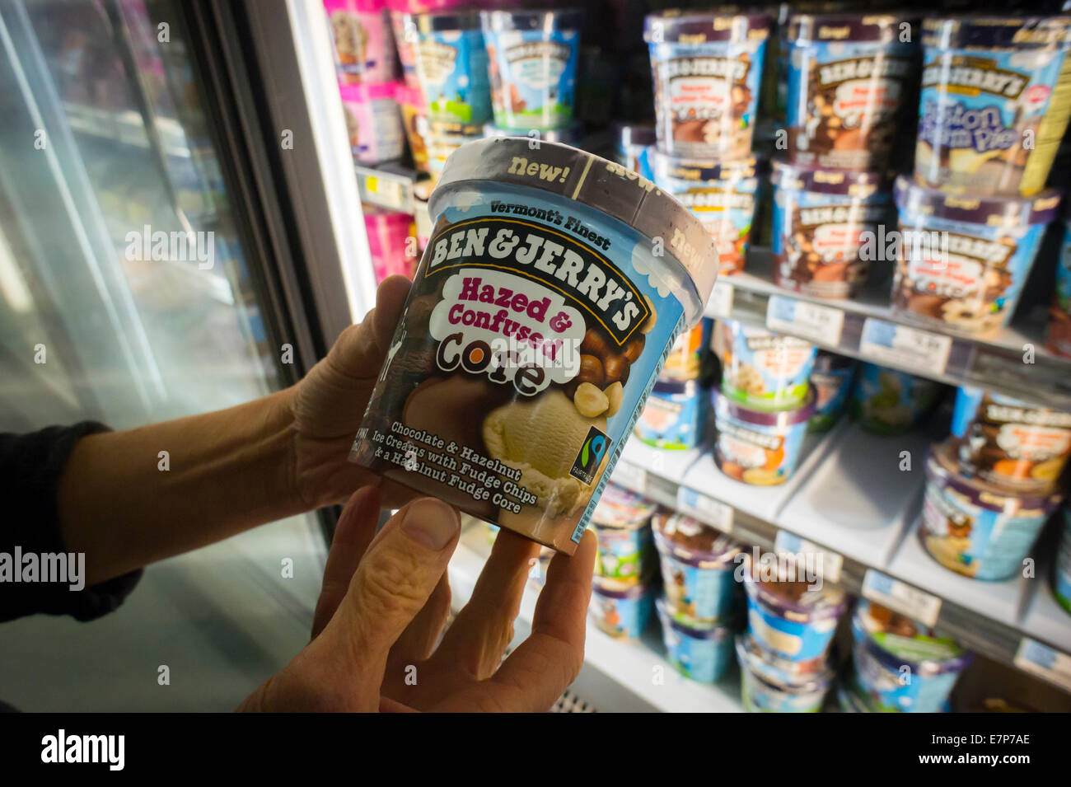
### What is the true length of the blue ice cream tub @ (534, 333), not its size in pixels? Tell me briefly.
Around 10.9 cm long.

### What distance separates the pint lid @ (600, 197) from the camera? Tell me briefly.
That's 23.1 cm.

